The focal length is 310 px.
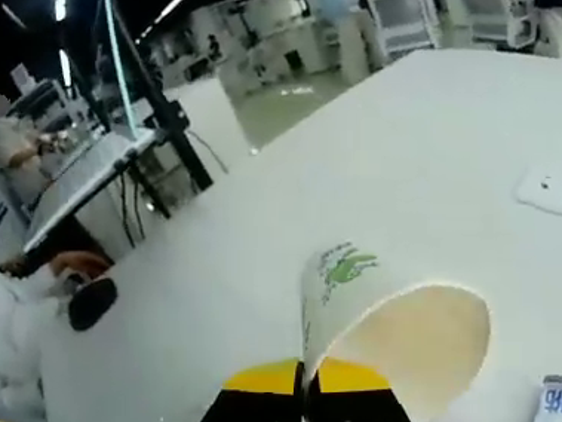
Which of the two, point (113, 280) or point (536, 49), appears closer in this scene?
point (113, 280)

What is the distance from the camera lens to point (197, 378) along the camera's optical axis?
0.257 meters

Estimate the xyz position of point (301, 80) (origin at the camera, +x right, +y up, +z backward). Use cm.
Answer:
(27.3, 181.1, -410.6)

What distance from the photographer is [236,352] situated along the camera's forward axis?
267 millimetres

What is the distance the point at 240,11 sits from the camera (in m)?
4.400

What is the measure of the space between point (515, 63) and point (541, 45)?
86.05 inches

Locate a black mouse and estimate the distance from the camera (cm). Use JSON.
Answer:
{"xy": [92, 302], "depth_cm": 38.6}

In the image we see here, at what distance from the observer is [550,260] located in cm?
19.9

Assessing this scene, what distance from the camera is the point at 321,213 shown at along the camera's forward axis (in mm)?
380

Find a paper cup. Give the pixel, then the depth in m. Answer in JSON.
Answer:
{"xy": [393, 315], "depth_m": 0.133}

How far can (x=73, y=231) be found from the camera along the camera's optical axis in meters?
1.553

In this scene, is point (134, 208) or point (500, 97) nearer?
point (500, 97)

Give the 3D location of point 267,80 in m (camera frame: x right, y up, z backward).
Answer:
(-0.226, 2.025, -4.602)

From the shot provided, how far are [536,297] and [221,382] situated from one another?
0.279 metres

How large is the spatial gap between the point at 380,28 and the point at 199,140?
5.952 feet

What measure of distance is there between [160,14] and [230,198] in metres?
5.157

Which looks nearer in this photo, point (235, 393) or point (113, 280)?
point (235, 393)

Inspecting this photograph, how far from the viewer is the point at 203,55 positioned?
4.643m

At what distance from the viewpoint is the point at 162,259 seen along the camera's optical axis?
1.433 feet
